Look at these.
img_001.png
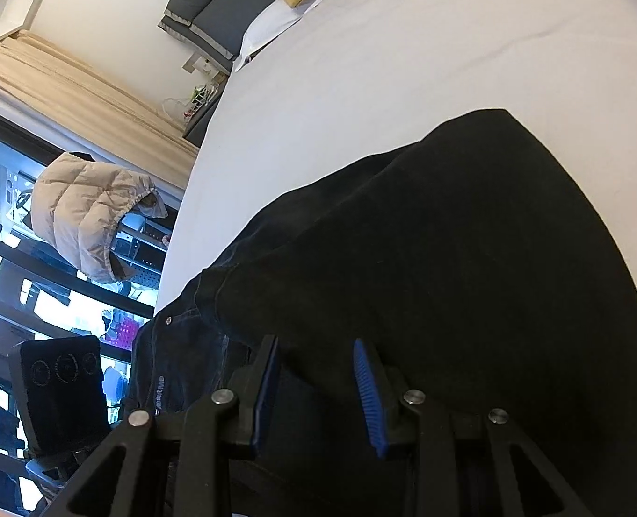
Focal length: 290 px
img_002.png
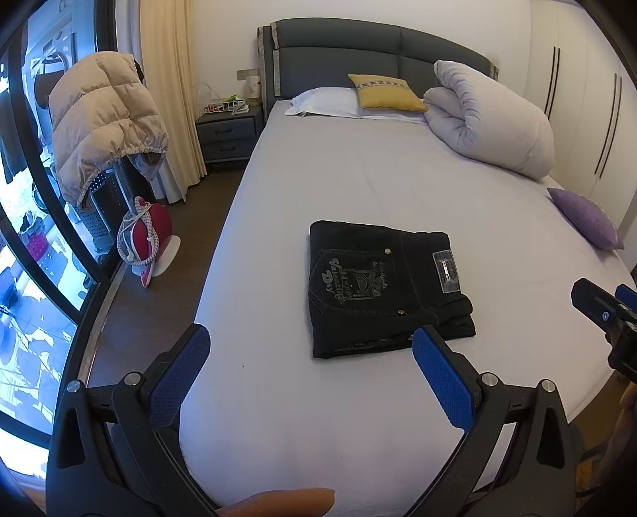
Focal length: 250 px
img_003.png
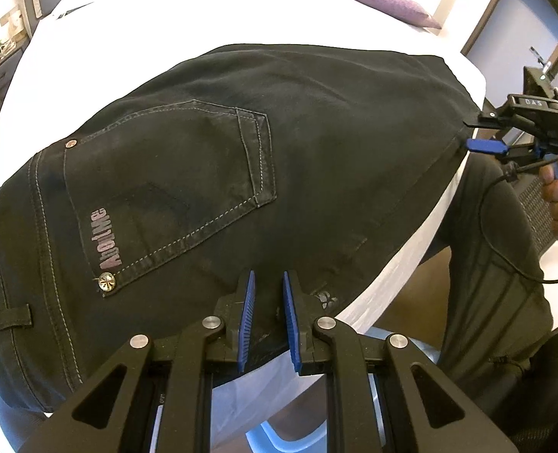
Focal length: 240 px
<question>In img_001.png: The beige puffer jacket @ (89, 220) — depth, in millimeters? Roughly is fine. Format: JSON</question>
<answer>{"value_mm": 882}</answer>
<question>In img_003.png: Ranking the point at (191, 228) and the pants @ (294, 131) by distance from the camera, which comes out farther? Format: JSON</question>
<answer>{"value": "pants @ (294, 131)"}</answer>
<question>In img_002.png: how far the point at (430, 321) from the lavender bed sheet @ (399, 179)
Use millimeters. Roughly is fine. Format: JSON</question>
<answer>{"value_mm": 420}</answer>
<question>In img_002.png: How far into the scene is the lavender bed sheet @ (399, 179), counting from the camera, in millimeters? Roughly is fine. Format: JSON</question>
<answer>{"value_mm": 576}</answer>
